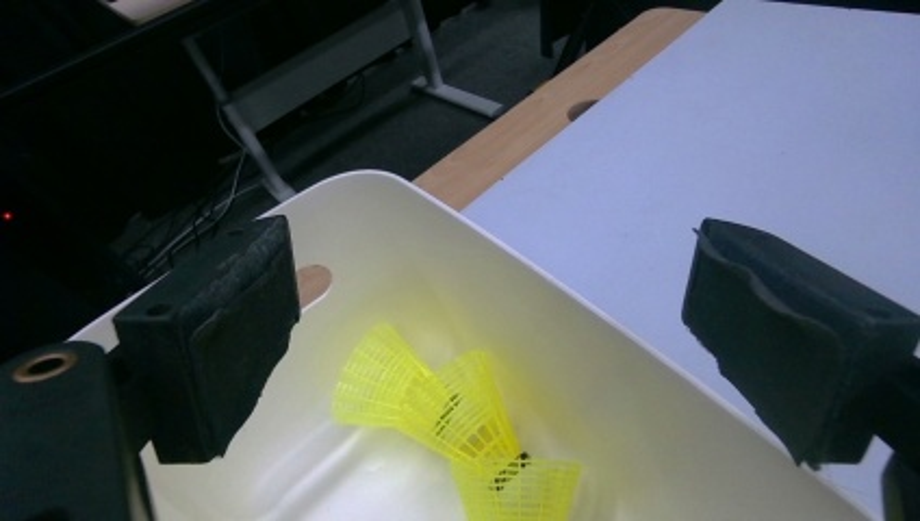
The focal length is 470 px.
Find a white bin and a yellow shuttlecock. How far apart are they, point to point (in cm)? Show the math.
White bin: at (608, 409), depth ≈ 17.8 cm
Yellow shuttlecock: at (519, 489), depth ≈ 21.9 cm
Offset in the image plane ≈ 5.8 cm
Depth offset = 21.9 - 17.8 = 4.1 cm
Straight-line distance = √(offset in the image plane² + depth offset²) = √(5.8² + 4.1²) = 7.1 cm
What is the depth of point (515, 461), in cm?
23.0
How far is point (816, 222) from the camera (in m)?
0.326
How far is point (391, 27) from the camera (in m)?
1.708
